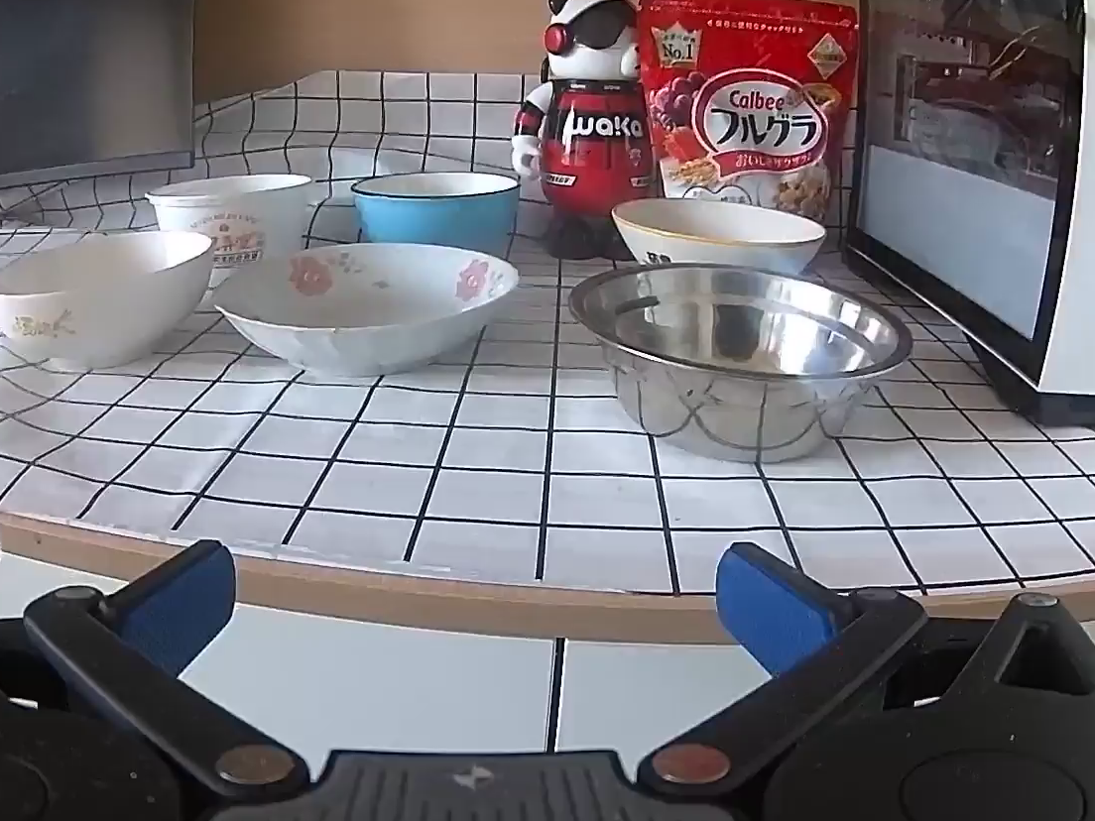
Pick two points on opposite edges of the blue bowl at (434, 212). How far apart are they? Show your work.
Physical size: about 13.2 cm
Edges: (353, 199), (515, 217)
Size in pixels = sqrt((515 - 353)^2 + (217 - 199)^2) = 163 px
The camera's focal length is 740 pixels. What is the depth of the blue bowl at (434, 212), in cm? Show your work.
Depth = focal length * physical size / size in pixels = 740 * 13.2 / 163 = 59.9 cm
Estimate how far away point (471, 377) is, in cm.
42.0
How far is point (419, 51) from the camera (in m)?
0.725
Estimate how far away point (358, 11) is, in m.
0.717
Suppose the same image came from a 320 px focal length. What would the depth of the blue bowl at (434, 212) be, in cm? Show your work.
Depth = focal length * physical size / size in pixels = 320 * 13.2 / 163 = 25.9 cm
